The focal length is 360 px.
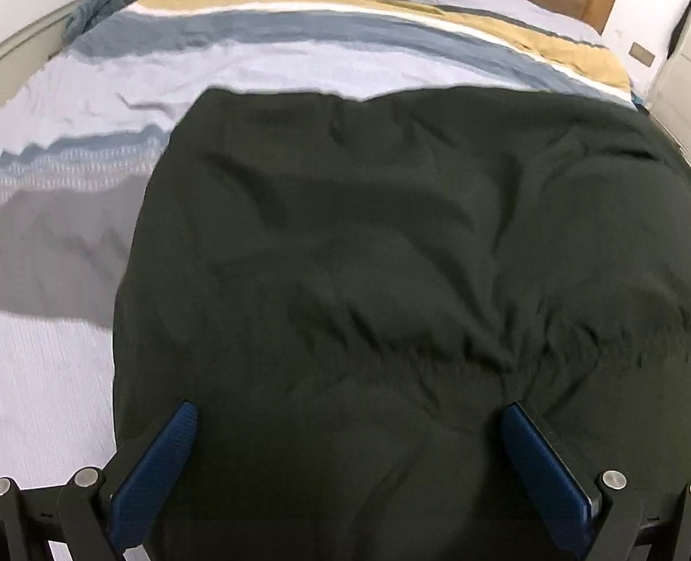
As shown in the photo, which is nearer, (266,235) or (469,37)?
(266,235)

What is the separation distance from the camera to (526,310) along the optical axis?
0.385ft

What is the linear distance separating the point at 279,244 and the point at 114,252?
0.209 meters

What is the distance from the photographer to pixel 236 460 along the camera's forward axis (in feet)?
0.318

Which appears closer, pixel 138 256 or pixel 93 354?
pixel 138 256

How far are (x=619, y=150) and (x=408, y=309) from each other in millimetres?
176

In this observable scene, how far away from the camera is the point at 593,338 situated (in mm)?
111

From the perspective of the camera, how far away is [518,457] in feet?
0.285

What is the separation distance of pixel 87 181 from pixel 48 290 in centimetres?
14.7

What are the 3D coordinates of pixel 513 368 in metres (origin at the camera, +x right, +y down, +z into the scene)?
(0.058, 0.030, 0.110)

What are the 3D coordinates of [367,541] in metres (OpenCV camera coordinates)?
(0.006, 0.075, 0.083)

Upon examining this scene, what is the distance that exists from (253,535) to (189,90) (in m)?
0.541

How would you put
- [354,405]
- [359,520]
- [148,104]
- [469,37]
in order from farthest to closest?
1. [469,37]
2. [148,104]
3. [354,405]
4. [359,520]

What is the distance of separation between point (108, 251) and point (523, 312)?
30.7cm

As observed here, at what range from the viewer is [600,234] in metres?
0.130

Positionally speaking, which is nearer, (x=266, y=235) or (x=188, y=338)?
(x=188, y=338)

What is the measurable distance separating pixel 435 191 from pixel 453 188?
0.011 meters

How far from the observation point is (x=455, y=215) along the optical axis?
13.9 cm

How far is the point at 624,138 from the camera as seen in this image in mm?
159

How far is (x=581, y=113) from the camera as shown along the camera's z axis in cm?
16.8

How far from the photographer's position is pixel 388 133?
7.40 inches

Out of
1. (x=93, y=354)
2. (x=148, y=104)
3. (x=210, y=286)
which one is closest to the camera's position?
(x=210, y=286)

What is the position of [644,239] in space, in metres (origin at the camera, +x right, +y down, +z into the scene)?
(0.144, -0.022, 0.126)
